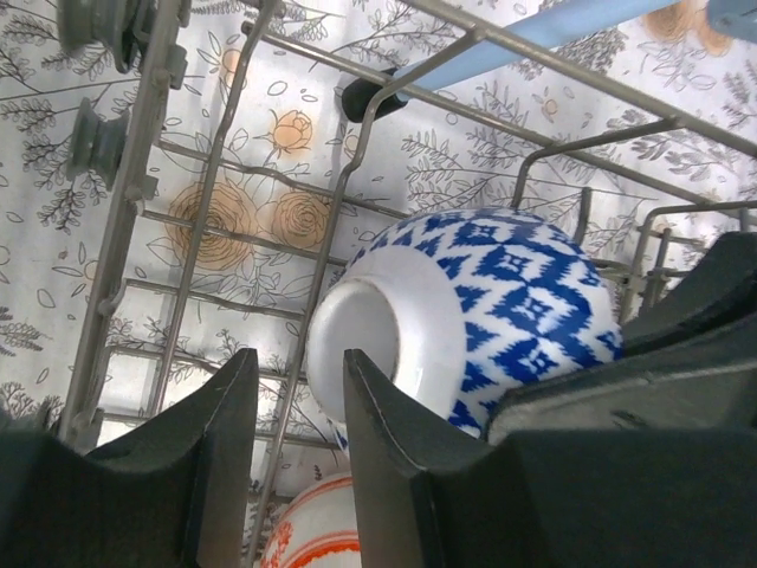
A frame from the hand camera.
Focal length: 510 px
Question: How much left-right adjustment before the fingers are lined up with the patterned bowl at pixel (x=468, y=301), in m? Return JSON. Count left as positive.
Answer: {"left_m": -0.049}

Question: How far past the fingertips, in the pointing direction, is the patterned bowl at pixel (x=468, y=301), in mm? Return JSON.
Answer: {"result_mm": 12}

